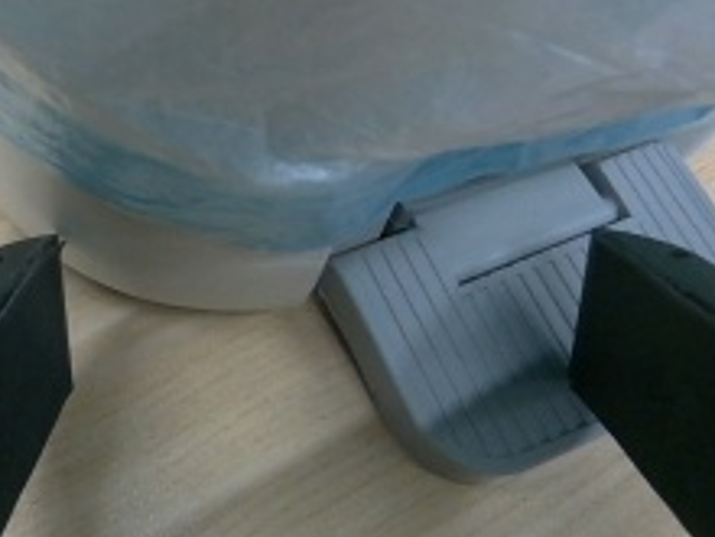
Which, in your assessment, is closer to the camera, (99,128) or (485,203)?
(99,128)

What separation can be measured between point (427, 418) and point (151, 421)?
4.1 cm

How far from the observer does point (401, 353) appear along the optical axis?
10.8 centimetres

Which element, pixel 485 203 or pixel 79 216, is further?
pixel 485 203

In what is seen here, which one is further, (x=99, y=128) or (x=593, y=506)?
(x=593, y=506)

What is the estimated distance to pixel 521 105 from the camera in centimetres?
5.7

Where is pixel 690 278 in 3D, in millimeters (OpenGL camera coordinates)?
(37, -1, -84)

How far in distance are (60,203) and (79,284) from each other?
0.034 metres

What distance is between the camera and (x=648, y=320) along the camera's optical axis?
8.5cm

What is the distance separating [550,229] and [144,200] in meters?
0.069

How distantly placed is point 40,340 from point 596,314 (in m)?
0.068

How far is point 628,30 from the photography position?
5.1cm

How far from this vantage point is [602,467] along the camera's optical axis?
0.390 feet

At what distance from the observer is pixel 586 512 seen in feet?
0.376

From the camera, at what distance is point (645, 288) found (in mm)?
85

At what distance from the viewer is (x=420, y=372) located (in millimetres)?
108

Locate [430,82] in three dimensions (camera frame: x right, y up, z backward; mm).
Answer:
(6, 14, -55)

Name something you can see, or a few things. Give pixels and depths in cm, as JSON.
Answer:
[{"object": "pedal", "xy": [489, 356], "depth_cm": 11.1}]
